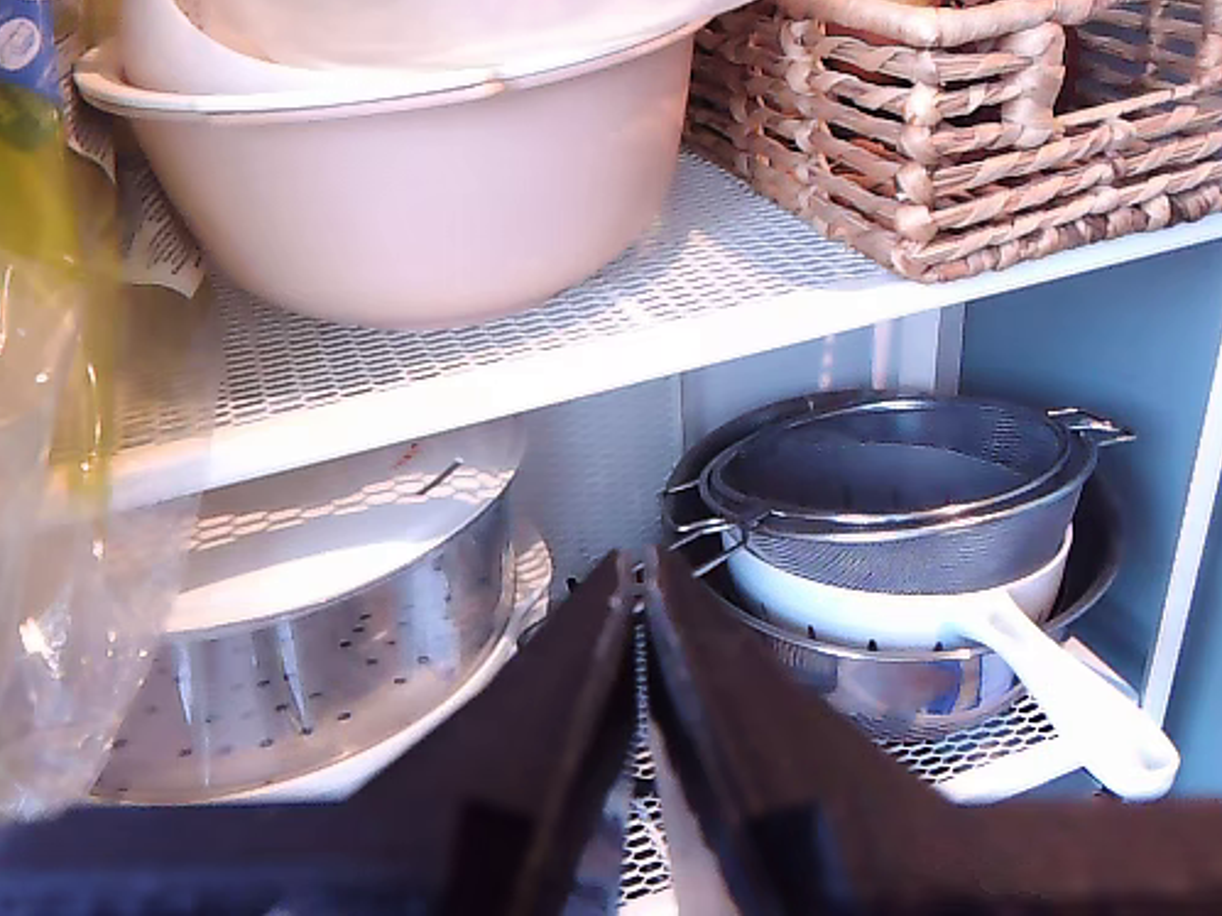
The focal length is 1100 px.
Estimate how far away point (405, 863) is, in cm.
5.4
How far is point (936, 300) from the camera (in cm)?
45.6
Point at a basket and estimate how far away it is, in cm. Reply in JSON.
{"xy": [1108, 101], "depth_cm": 46.7}
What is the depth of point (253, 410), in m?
0.42
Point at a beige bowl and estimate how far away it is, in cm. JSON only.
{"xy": [422, 211], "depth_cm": 38.5}
